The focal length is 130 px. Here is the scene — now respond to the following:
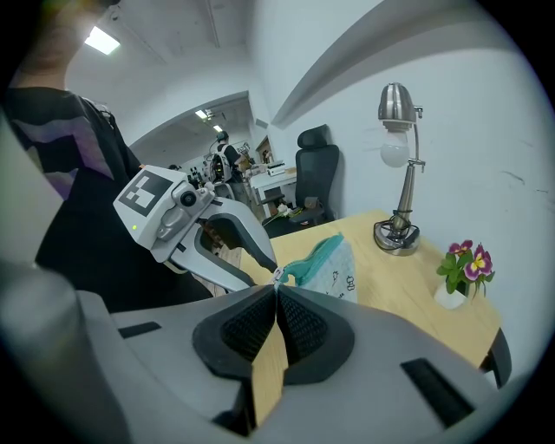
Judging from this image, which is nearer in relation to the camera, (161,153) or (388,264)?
(388,264)

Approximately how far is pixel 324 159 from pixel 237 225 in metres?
0.980

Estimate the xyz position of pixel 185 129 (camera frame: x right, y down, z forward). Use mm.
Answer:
(-3032, -3039, 3325)

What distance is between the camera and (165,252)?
0.114 m

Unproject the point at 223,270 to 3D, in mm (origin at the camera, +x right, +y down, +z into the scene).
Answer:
(-49, 47, 112)

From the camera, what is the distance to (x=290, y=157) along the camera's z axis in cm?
194.1

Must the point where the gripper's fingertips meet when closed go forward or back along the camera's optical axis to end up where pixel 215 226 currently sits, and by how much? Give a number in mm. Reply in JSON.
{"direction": "forward", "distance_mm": 44}

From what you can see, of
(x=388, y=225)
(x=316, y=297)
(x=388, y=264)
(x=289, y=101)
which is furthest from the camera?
(x=289, y=101)

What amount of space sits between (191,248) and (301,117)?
154.9 cm

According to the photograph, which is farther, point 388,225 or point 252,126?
point 252,126

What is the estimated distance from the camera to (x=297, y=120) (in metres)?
1.269

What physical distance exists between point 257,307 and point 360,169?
91.2cm

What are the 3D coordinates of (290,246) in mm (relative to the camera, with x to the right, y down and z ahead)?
(49, 90, 438)

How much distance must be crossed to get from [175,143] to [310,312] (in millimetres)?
5539

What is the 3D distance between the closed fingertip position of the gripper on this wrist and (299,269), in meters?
0.039

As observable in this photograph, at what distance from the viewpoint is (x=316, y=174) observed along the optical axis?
100.5 centimetres

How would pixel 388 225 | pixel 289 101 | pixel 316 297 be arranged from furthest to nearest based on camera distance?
1. pixel 289 101
2. pixel 388 225
3. pixel 316 297

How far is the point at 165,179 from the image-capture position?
0.408 feet

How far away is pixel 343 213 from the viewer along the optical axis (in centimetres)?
105.4

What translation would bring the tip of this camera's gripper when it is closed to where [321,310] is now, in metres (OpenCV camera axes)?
(0.034, 0.001, -0.039)

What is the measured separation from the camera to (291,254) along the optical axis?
15.95 inches

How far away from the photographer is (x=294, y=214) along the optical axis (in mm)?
1213

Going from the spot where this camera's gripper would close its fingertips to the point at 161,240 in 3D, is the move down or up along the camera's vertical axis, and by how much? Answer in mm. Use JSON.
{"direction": "up", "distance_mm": 30}

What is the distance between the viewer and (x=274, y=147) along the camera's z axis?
200.0 cm

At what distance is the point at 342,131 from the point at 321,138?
169 mm

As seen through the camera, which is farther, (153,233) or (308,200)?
(308,200)

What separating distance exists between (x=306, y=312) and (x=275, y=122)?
7.381 feet
